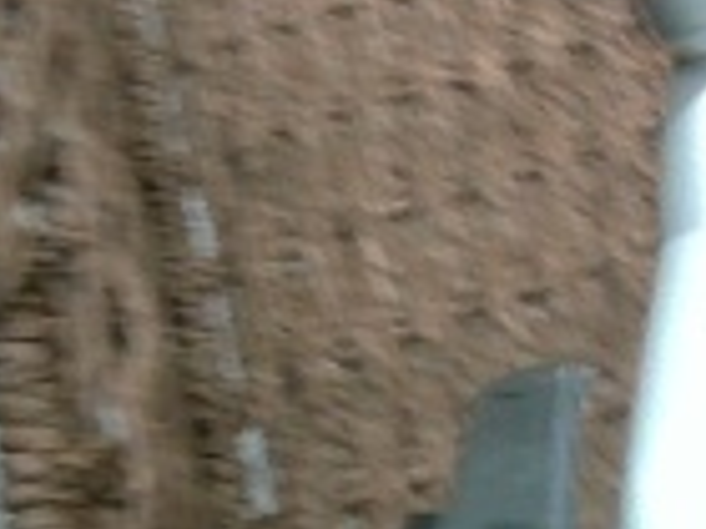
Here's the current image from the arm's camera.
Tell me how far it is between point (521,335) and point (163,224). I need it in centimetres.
Around 7.2 centimetres.
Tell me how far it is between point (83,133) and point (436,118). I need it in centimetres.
Around 6.7 centimetres.
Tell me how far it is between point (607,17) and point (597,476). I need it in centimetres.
Around 9.7 centimetres.
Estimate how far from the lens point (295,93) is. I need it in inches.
Around 9.2 inches.
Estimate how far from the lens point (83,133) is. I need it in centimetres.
Around 19.0 centimetres.
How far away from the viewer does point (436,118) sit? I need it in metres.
Around 0.223 metres.
